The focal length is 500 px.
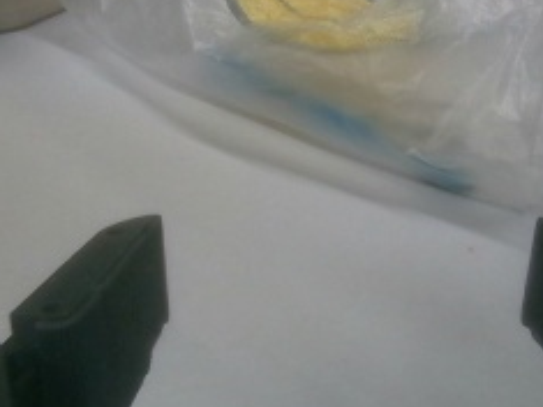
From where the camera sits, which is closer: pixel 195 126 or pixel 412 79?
pixel 412 79

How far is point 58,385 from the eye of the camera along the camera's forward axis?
0.067 m

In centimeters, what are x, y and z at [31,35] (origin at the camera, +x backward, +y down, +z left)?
(-37.2, -12.1, 17.3)

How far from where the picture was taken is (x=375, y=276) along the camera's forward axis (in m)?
0.207

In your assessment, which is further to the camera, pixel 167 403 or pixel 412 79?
pixel 412 79

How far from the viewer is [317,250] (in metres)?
0.219

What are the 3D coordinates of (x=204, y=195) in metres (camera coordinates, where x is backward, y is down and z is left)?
(-0.247, -0.004, 0.032)

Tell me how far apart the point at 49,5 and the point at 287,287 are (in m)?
0.310

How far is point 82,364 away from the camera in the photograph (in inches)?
2.64

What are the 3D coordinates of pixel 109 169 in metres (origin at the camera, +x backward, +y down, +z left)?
(-0.264, -0.017, 0.083)

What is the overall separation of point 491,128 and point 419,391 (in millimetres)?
111

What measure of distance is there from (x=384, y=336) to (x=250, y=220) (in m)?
0.082

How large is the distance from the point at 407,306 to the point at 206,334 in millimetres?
80

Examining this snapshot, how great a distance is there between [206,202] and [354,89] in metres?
0.089

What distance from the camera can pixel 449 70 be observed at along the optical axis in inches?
8.37

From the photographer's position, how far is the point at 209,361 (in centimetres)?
18.5

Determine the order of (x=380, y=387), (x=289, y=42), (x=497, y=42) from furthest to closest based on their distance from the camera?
(x=289, y=42) > (x=497, y=42) > (x=380, y=387)

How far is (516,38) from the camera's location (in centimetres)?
19.9

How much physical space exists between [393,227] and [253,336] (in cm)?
8.2

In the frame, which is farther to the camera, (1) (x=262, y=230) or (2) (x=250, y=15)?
(2) (x=250, y=15)

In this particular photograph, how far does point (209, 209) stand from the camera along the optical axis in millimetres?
240

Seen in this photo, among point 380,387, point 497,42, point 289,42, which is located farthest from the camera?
point 289,42

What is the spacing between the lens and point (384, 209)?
0.768 feet
